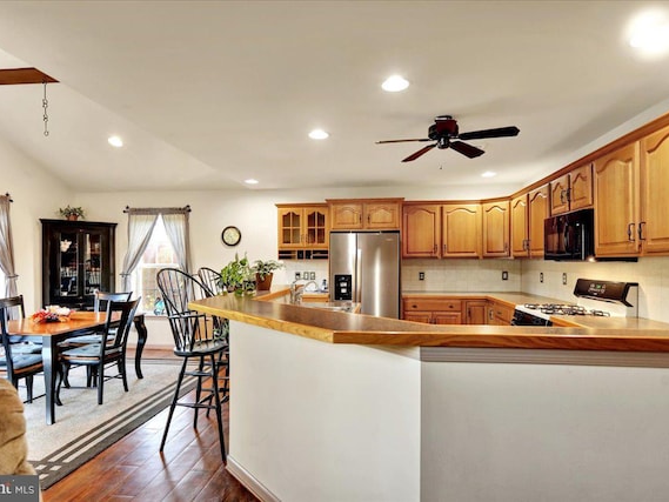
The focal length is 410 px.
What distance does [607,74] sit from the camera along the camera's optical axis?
2313mm

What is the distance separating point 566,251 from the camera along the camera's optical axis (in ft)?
11.6

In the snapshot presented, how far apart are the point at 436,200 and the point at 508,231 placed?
41.5 inches

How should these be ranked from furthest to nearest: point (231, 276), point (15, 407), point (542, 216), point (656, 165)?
point (542, 216) → point (231, 276) → point (656, 165) → point (15, 407)

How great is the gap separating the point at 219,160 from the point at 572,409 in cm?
377

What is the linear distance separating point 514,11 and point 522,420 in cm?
161

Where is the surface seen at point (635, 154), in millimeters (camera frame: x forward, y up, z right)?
(2626, 618, 1930)

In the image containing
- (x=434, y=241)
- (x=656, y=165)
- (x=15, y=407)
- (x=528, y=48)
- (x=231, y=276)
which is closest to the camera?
(x=15, y=407)

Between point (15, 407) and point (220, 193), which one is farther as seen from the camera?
point (220, 193)

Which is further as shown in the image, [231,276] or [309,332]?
[231,276]

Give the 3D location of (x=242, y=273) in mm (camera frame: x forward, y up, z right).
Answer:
(3440, -188, -772)

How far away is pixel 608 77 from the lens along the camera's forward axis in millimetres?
2344

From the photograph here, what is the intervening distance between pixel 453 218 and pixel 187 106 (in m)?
3.86

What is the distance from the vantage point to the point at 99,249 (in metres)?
6.22

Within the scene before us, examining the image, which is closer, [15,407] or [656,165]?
[15,407]

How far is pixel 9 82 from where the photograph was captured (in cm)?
379

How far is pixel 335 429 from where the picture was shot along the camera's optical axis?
5.76 ft

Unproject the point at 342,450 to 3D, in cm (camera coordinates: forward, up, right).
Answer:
(173, -84, 3)

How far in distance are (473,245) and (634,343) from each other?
4.29m

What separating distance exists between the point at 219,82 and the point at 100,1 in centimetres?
82

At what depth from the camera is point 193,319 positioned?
2.97 m

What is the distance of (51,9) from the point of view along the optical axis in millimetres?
1657

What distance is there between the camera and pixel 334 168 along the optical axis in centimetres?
473
